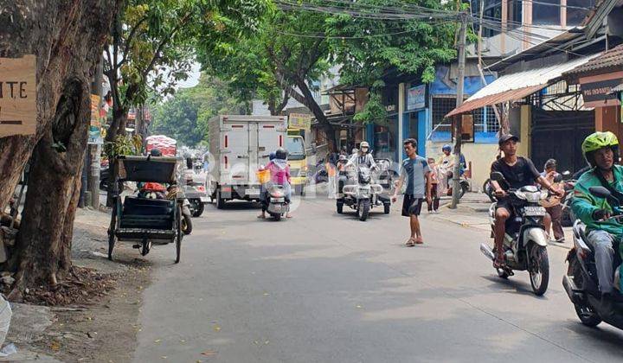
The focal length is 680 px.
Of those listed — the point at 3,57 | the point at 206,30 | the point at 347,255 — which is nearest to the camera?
the point at 3,57

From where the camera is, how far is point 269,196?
648 inches

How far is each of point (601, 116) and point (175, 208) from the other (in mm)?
11574

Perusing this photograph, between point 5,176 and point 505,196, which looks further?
point 505,196

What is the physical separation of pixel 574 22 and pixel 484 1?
4372mm

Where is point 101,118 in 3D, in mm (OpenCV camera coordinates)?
(-5395, -1613, 17609)

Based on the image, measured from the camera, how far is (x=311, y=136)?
52.2m

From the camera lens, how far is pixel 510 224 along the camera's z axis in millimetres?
8570

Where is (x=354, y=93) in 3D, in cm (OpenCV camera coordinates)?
(233, -477, 3722)

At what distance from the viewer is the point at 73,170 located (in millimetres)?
7727

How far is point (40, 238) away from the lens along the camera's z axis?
25.4 ft

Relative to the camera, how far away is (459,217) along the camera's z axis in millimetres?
17938

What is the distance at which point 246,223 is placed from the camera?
16.3m

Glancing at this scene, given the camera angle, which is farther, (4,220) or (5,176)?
(4,220)

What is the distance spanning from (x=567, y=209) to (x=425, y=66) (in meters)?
15.3

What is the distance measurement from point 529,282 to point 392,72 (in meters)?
23.2

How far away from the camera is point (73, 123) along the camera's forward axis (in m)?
7.58

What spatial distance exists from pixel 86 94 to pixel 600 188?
5248 millimetres

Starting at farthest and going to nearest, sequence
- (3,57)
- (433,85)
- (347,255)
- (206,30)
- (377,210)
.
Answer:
(433,85) → (377,210) → (206,30) → (347,255) → (3,57)

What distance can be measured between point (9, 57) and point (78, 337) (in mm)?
2786

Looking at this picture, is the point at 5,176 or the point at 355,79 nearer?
the point at 5,176

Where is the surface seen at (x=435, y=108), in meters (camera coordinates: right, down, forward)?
(5.46, -3.22, 30.12)

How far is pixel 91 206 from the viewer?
1722 cm
